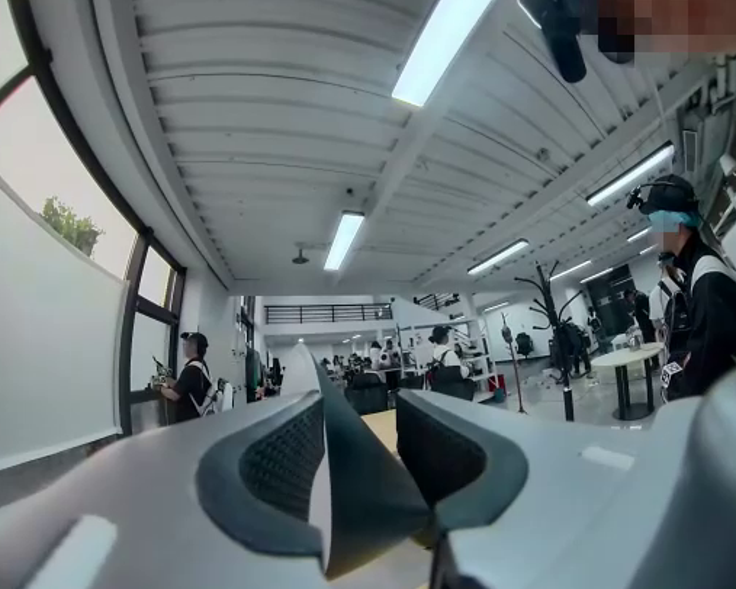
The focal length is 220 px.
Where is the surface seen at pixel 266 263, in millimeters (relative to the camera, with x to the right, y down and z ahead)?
(-1581, -480, 3186)

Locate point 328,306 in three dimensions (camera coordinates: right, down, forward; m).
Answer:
(-0.856, 0.274, 4.731)

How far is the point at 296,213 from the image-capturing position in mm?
2192

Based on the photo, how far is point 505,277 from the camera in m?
4.363

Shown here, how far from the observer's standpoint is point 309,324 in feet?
14.807

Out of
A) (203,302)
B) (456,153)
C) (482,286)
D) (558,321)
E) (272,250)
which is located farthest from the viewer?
(482,286)

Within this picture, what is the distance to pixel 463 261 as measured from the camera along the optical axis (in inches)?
140.14

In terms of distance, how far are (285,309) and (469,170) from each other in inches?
163.72

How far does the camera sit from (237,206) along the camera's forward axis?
1914 millimetres

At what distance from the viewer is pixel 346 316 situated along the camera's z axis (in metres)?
4.720

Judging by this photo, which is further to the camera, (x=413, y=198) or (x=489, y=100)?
(x=413, y=198)

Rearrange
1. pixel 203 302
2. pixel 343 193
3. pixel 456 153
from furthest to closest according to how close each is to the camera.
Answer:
pixel 203 302 > pixel 343 193 > pixel 456 153

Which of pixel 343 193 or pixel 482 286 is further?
pixel 482 286

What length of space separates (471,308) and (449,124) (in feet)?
11.520

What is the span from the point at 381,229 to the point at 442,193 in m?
0.897

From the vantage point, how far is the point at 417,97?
34.31 inches

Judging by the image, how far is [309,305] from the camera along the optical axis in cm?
464.9

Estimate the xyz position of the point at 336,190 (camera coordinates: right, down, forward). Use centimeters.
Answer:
(-30.2, -99.4, 194.9)

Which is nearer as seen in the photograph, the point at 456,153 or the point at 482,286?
the point at 456,153

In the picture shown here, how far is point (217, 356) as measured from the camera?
7.079ft

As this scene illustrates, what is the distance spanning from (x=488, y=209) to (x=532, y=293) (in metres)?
3.023

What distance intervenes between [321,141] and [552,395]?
5.339m

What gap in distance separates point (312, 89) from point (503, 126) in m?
1.492
